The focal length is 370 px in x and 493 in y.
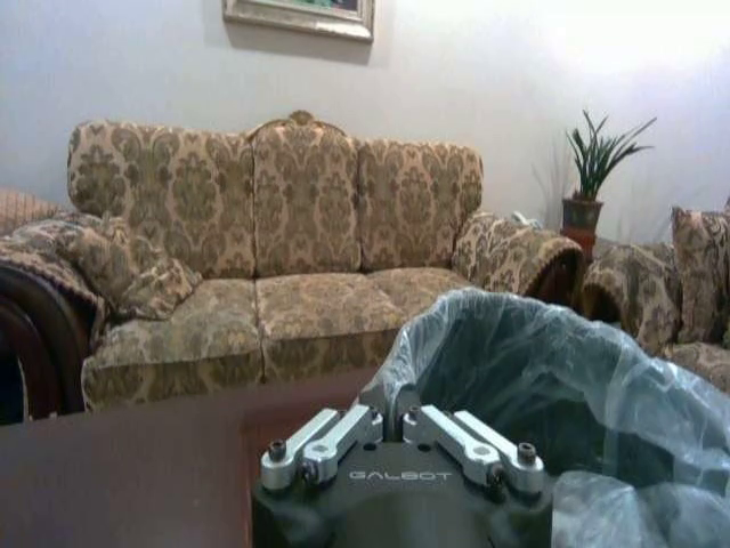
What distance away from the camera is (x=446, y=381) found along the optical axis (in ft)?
1.010

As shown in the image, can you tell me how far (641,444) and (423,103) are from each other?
7.450ft

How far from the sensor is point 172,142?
65.86 inches

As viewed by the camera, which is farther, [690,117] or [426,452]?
[690,117]

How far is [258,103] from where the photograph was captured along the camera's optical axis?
6.670 feet

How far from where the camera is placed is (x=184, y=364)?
119.6cm

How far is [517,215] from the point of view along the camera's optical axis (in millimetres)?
2482

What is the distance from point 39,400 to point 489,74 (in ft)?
8.456

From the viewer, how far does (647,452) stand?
0.862 feet

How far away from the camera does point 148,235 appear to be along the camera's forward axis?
163.0 cm

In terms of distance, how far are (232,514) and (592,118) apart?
3.135m

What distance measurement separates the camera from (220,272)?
173.6 centimetres

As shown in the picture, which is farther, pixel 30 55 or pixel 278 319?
pixel 30 55

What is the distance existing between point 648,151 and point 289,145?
2.940 meters

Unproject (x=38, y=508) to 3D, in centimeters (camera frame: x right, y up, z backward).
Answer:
(-52.7, -27.7, -58.7)

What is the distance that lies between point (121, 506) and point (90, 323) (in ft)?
2.616

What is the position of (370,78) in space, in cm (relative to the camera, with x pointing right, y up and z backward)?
(0.5, 88.6, -220.1)

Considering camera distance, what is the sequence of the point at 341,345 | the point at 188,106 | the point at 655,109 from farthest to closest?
the point at 655,109
the point at 188,106
the point at 341,345

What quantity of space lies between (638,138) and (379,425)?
141.14 inches

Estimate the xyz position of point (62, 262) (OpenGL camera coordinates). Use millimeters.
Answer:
(-994, 36, -1190)

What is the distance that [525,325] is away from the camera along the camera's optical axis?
321 millimetres

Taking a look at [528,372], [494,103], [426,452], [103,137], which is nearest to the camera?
[426,452]

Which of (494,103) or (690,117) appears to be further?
(690,117)
